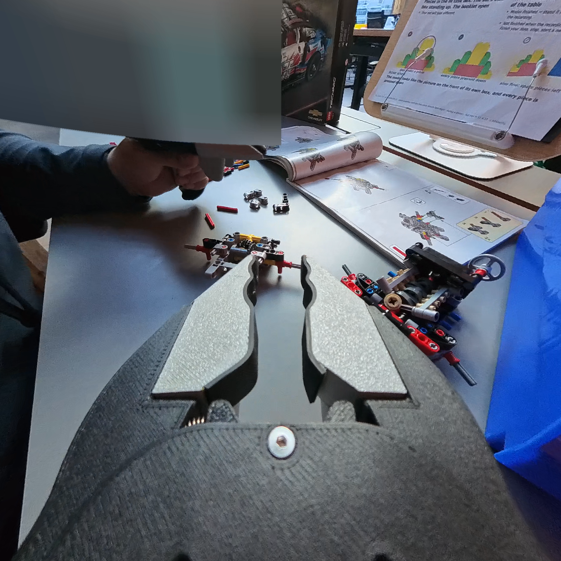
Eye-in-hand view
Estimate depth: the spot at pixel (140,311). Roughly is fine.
The spot at pixel (140,311) lies at roughly 0.22m from the camera.
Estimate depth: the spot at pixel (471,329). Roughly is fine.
The spot at pixel (471,329) lies at roughly 0.20m from the camera.
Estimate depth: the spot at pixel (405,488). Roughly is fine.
The spot at pixel (405,488) lies at roughly 0.04m from the camera.
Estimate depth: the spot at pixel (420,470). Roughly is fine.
The spot at pixel (420,470) lies at roughly 0.05m from the camera.
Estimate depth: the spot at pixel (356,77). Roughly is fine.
The spot at pixel (356,77) lies at roughly 1.99m from the camera.
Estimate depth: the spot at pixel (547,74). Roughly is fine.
The spot at pixel (547,74) lies at roughly 0.30m from the camera.
